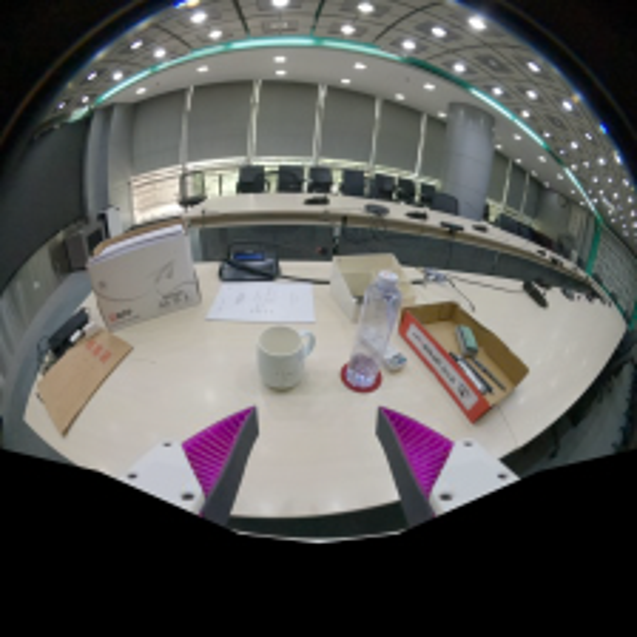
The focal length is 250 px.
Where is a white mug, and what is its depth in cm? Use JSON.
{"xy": [277, 362], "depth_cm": 41.2}
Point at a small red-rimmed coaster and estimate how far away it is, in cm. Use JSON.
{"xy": [348, 385], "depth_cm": 49.1}
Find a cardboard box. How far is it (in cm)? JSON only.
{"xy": [436, 319], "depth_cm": 69.5}
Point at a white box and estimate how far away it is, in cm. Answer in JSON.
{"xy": [137, 277], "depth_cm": 51.0}
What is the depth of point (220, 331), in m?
0.588
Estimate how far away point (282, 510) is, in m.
0.277
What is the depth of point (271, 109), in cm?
351.0
